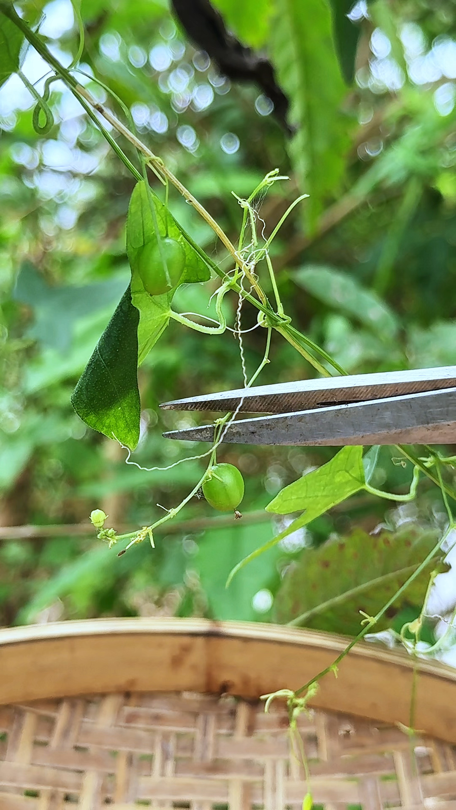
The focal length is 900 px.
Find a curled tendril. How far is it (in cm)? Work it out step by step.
Location: (41, 105)
Endpoints: (21, 71), (45, 134)
Span in the image = sqrt((45 - 21)^2 + (134 - 71)^2) = 67 px
Actual span: about 1.8 cm
Distance from the camera = focal length * actual span / span in the image = 900 * 1.8 / 67 = 24.2 cm
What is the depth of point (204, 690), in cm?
32.1
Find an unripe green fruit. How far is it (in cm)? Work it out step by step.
Location: (157, 268)
Endpoints: (152, 295), (169, 238)
Span in the image = sqrt((169 - 152)^2 + (295 - 238)^2) = 59 px
Actual span: about 1.4 cm
Distance from the camera = focal length * actual span / span in the image = 900 * 1.4 / 59 = 21.4 cm
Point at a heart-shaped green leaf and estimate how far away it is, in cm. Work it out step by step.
Location: (114, 378)
Endpoints: (107, 435), (128, 287)
Span in the image = sqrt((128 - 107)^2 + (435 - 287)^2) = 149 px
Actual span: about 3.8 cm
Distance from the camera = focal length * actual span / span in the image = 900 * 3.8 / 149 = 23.0 cm
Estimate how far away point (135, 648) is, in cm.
30.4
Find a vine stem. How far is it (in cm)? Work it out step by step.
Location: (379, 615)
Endpoints: (298, 696), (454, 527)
Span in the image = sqrt((454 - 298)^2 + (696 - 527)^2) = 230 px
Actual span: about 7.0 cm
Distance from the camera = focal length * actual span / span in the image = 900 * 7.0 / 230 = 27.4 cm
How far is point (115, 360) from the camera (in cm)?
22.8
